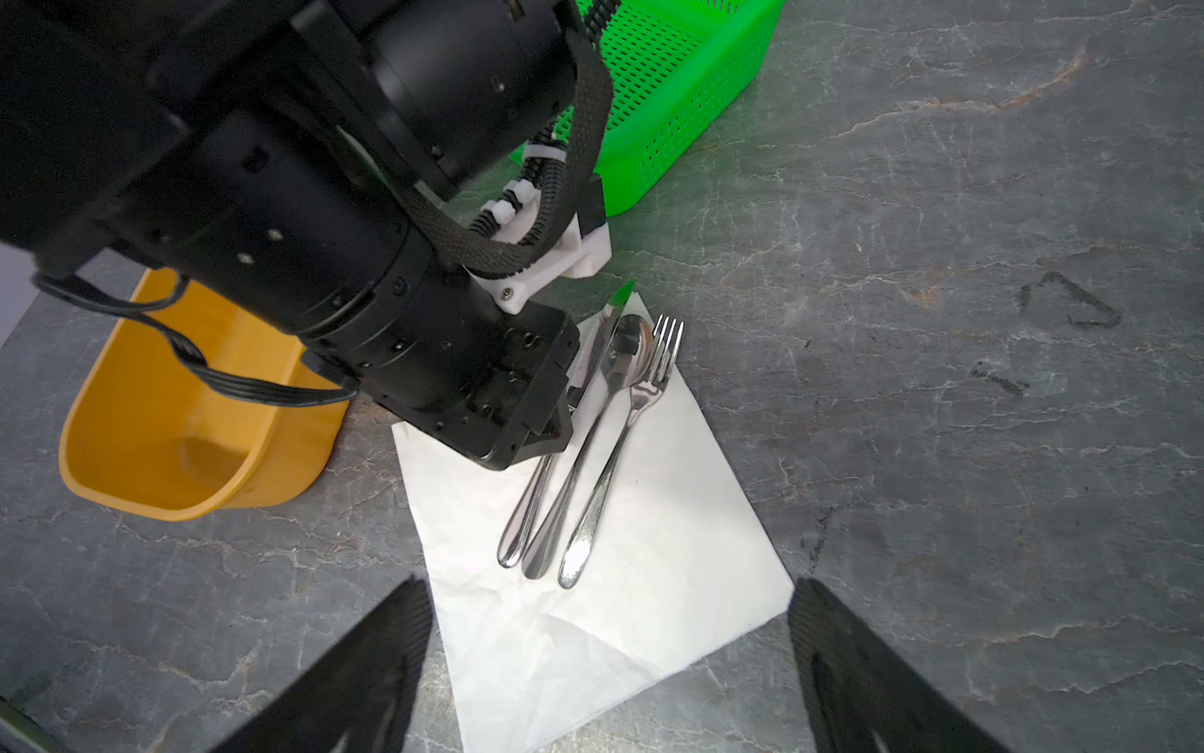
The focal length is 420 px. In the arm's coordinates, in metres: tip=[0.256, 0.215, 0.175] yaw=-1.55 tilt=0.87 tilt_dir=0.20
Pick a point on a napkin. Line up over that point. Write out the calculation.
Napkin: pixel (650, 625)
Where the gripper would land: (661, 567)
Offset right in the image ≈ -0.008 m
Offset up in the image ≈ -0.027 m
Image right, in the arm's axes = (cos(yaw), sin(yaw)) = (cos(-1.55), sin(-1.55)) = (0.021, -1.000)
Image up, in the arm's axes = (-sin(yaw), cos(yaw)) = (1.000, 0.021)
Move = offset right × image right + offset up × image up = -0.008 × (0.021, -1.000) + (-0.027) × (1.000, 0.021) = (-0.027, 0.007) m
New position = tip + move = (0.256, 0.215) + (-0.027, 0.007) = (0.229, 0.222) m
Distance to move = √((-0.027)² + 0.007²) = 0.028 m
Lined up to begin with (within 0.02 m)? 0.028 ≥ 0.02, so no
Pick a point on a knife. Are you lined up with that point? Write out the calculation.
Knife: pixel (522, 522)
Where the gripper would land: (661, 567)
Offset right in the image ≈ -0.085 m
Offset up in the image ≈ 0.024 m
Image right, in the arm's axes = (cos(yaw), sin(yaw)) = (cos(-1.55), sin(-1.55)) = (0.021, -1.000)
Image up, in the arm's axes = (-sin(yaw), cos(yaw)) = (1.000, 0.021)
Move = offset right × image right + offset up × image up = -0.085 × (0.021, -1.000) + 0.024 × (1.000, 0.021) = (0.022, 0.086) m
New position = tip + move = (0.256, 0.215) + (0.022, 0.086) = (0.278, 0.301) m
Distance to move = √(0.022² + 0.086²) = 0.089 m
Lined up (within 0.02 m)? 0.089 ≥ 0.02, so no
